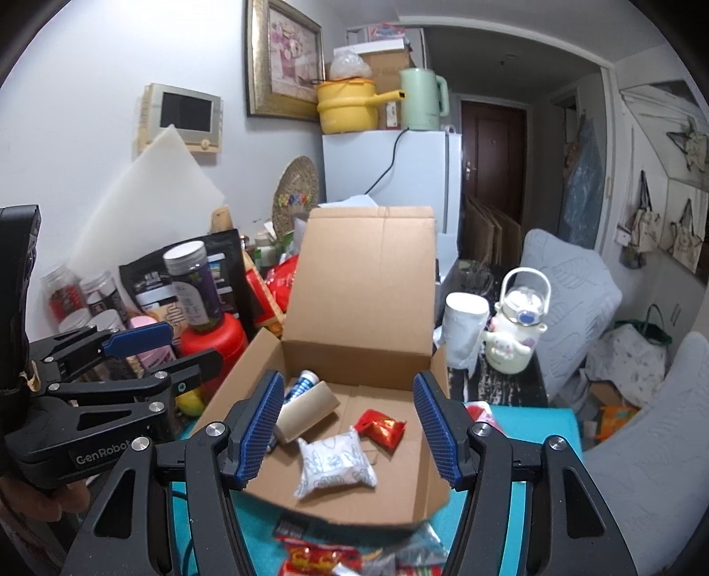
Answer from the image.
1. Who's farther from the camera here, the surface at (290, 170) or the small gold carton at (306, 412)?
That would be the surface at (290, 170).
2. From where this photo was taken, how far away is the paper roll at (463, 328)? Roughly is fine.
17 inches from the camera.
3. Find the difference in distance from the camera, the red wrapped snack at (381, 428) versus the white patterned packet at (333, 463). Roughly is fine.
Estimated 2 inches.
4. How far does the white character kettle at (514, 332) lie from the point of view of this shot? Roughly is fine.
Maybe 16 inches.
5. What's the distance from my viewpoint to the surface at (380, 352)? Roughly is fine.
Roughly 15 inches from the viewpoint.
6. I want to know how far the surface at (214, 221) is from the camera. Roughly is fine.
Around 15 inches.
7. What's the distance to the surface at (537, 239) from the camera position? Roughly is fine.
About 25 inches from the camera.
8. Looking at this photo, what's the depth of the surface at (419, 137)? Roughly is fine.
Roughly 31 inches.
